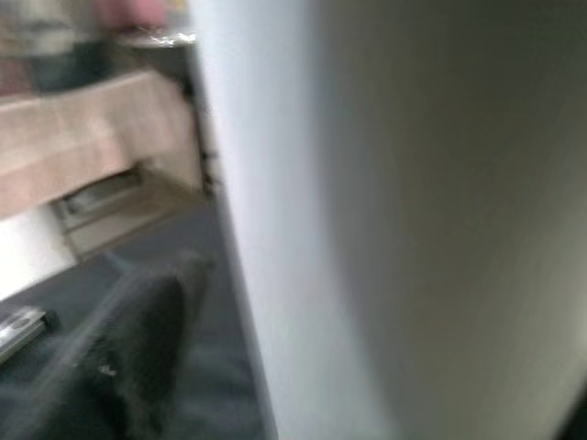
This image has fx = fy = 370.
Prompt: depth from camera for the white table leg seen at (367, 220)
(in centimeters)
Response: 4.0 cm from the camera.

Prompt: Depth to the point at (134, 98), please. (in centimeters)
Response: The camera is 94.4 cm from the point at (134, 98).

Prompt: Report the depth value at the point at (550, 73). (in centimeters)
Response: Maybe 3.4 cm.

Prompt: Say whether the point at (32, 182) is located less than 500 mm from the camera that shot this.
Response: no

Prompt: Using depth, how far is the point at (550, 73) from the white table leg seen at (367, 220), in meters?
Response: The distance is about 0.022 m.

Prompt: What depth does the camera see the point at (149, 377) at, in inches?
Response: Around 2.7 in.

